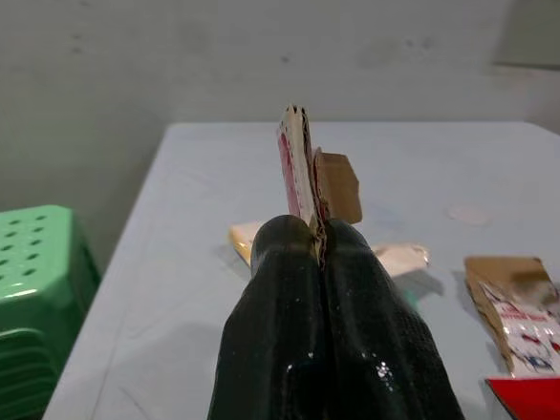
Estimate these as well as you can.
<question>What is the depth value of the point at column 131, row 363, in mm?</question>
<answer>249 mm</answer>
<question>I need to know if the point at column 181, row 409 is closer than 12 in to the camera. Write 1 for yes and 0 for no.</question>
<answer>1</answer>
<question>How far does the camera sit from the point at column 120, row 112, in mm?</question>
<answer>797 mm</answer>
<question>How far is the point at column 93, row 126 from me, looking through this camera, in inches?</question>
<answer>31.5 in</answer>
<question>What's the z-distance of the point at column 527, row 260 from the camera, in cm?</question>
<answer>32.0 cm</answer>
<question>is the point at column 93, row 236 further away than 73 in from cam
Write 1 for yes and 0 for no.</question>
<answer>0</answer>
